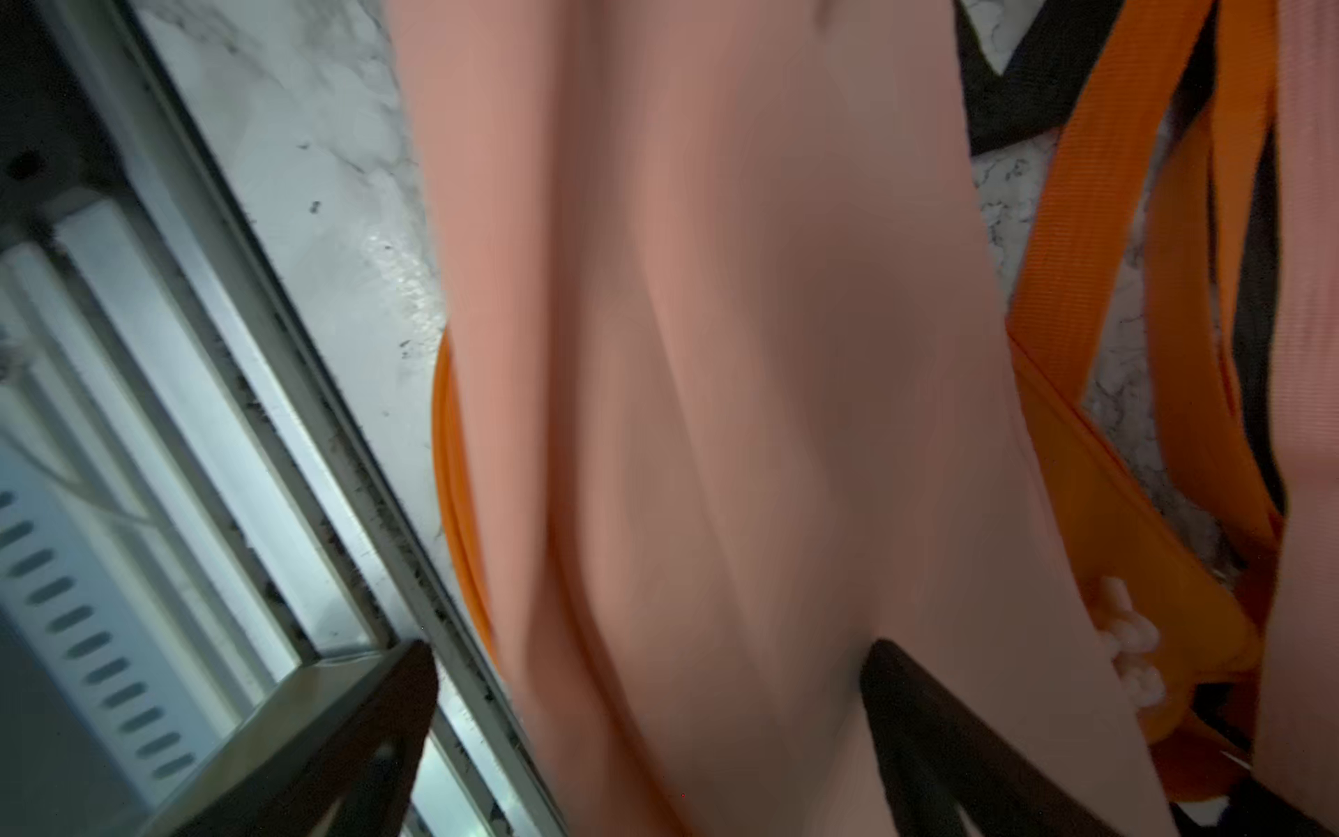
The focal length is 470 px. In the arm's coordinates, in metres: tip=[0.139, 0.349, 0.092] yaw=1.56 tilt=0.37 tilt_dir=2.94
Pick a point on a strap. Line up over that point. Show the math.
Strap: at (1095, 184)
Going straight down, the gripper lands at: (640, 530)
Gap right in the picture ≈ 0.152 m
Gap up in the picture ≈ 0.115 m
Picture right, in the arm's axes = (cos(yaw), sin(yaw)) = (cos(1.56), sin(1.56)) = (0.011, 1.000)
Picture up, in the arm's axes = (-sin(yaw), cos(yaw)) = (-1.000, 0.011)
Move = gap right × picture right + gap up × picture up = 0.152 × (0.011, 1.000) + 0.115 × (-1.000, 0.011) = (-0.113, 0.153) m
New position = tip + move = (0.139, 0.349) + (-0.113, 0.153) = (0.026, 0.502) m
Distance to move = √((-0.113)² + 0.153²) = 0.190 m
Already lined up (within 0.02 m)? 0.190 ≥ 0.02, so no
